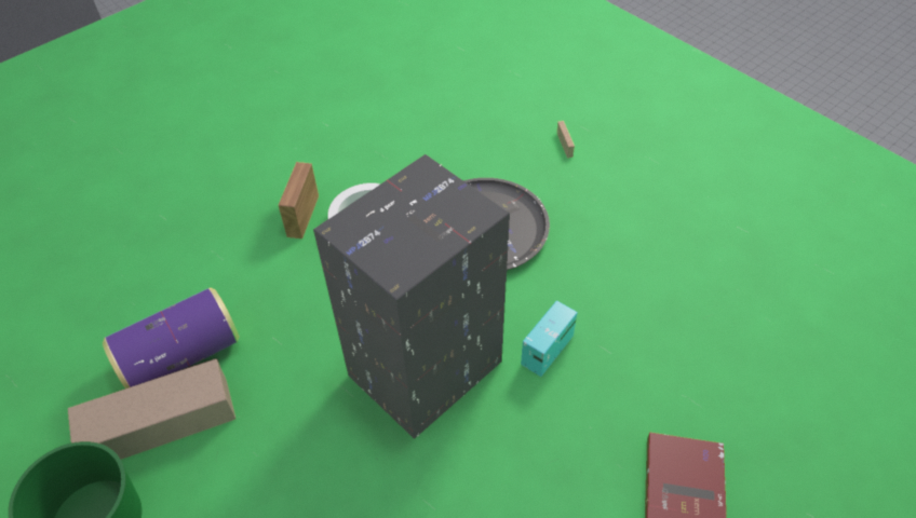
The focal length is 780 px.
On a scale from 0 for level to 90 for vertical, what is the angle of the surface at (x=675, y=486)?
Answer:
0 deg.
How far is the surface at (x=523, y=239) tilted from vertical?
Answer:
90 deg.
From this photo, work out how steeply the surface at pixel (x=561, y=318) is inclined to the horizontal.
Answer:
0 deg.
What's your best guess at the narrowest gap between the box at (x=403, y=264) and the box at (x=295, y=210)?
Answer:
18.9 cm.
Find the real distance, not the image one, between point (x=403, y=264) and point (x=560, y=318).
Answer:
25.4 cm.
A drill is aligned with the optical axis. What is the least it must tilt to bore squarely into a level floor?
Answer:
39 deg.
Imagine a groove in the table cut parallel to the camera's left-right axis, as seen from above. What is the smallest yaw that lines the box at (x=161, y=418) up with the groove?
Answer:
22 deg.
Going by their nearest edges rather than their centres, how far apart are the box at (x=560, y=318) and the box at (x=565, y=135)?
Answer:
26.9 cm.
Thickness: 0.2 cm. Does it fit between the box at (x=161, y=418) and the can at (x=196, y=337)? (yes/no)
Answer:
Yes.
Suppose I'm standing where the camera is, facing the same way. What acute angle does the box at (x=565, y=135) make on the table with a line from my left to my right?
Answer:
78 deg.
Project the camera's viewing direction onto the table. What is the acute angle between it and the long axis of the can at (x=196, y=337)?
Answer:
58 deg.
